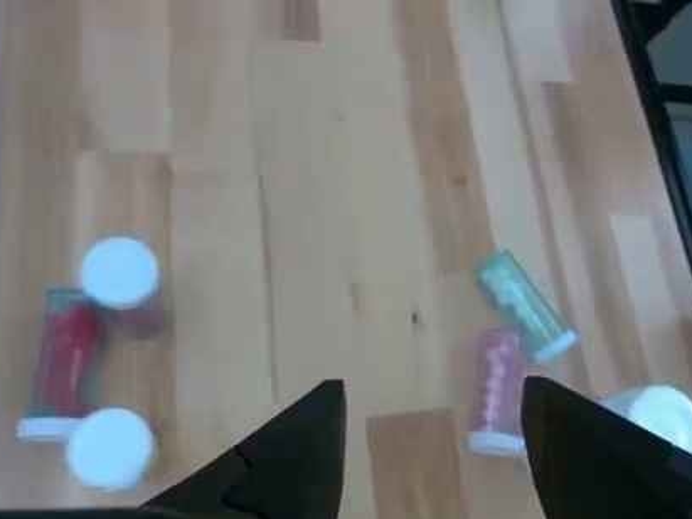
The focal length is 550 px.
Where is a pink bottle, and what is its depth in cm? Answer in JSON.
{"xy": [497, 438], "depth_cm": 26.1}
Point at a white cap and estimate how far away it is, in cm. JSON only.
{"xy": [118, 268], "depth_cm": 20.0}
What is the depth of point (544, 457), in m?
0.09
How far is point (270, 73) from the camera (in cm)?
31.3
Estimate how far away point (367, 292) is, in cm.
29.0
